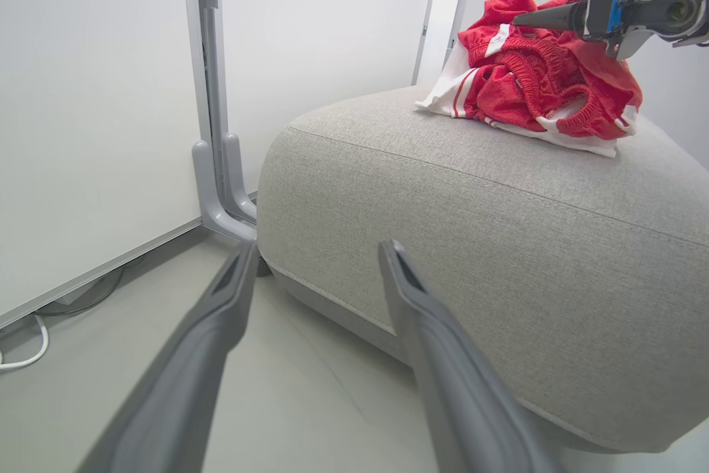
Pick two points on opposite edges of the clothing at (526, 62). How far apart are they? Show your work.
Physical span ≈ 20.4 cm
Edges: (457, 44), (640, 92)
Span in the image = √((640 − 457)² + (92 − 44)²) = 189 px
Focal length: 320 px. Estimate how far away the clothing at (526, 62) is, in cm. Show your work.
Distance = focal length × physical span / span in the image = 320 × 20.4 / 189 = 34.5 cm
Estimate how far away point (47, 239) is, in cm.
46.5
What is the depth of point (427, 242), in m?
0.34
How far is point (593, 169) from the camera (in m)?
0.30
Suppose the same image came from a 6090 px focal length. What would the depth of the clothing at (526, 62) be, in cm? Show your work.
Distance = focal length × physical span / span in the image = 6090 × 20.4 / 189 = 657.3 cm
